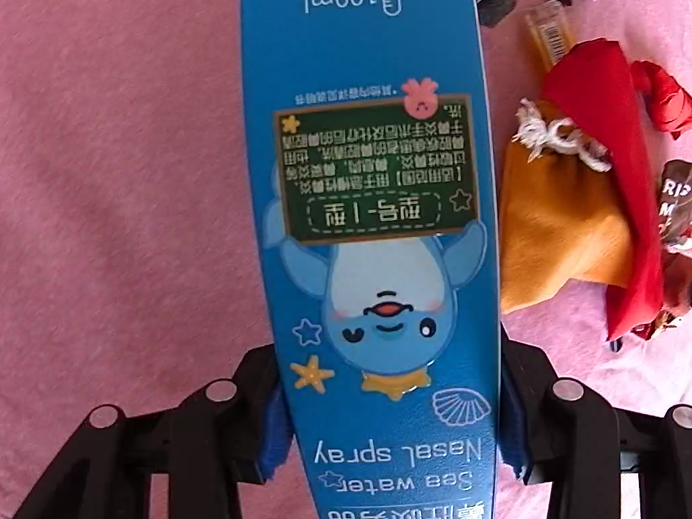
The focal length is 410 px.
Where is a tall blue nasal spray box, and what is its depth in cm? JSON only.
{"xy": [364, 83], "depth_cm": 7.3}
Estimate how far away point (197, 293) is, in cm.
18.6
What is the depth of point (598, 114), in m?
0.207
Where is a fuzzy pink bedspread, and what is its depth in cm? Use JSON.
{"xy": [54, 235], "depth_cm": 15.2}
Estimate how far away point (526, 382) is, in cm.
8.4
